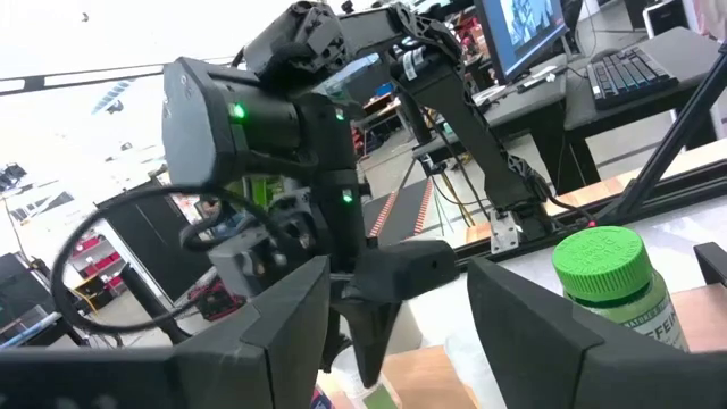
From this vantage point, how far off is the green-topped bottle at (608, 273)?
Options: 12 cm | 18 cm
18 cm
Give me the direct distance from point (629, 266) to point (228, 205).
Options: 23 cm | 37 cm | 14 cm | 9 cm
23 cm
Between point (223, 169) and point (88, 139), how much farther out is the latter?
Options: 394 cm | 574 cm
394 cm
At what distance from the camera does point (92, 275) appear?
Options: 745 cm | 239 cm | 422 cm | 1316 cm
422 cm
